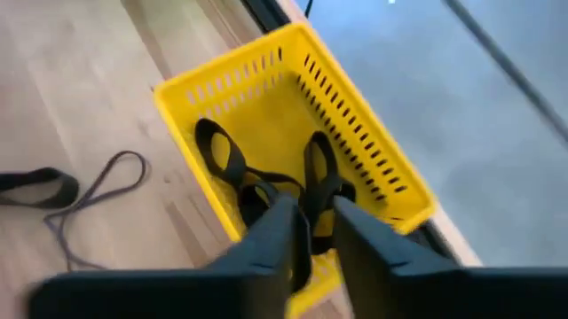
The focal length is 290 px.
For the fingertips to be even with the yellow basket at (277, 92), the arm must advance 146 millimetres.
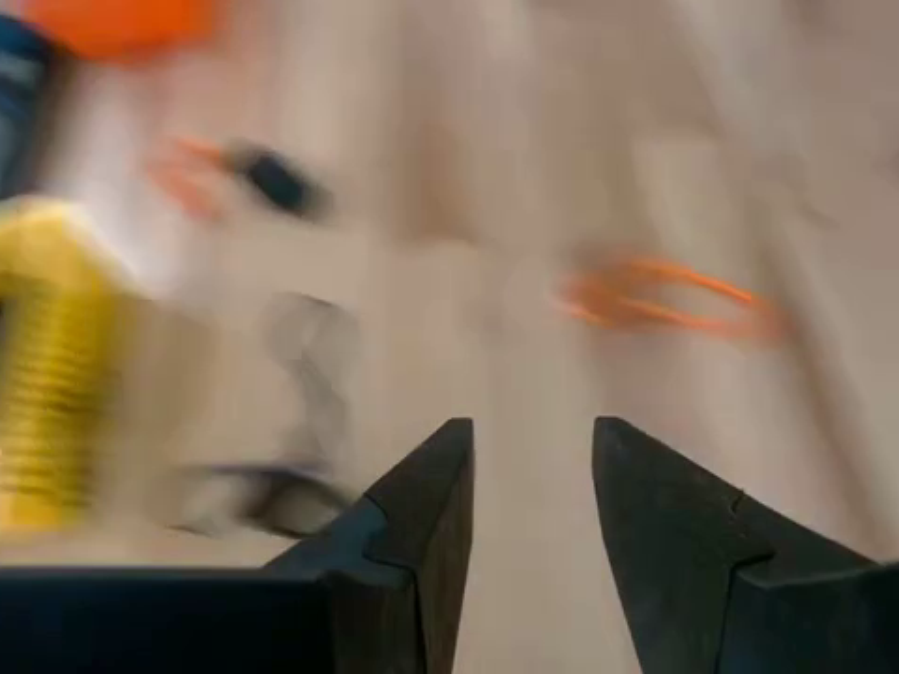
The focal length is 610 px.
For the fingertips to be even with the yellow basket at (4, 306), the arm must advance 185 millimetres.
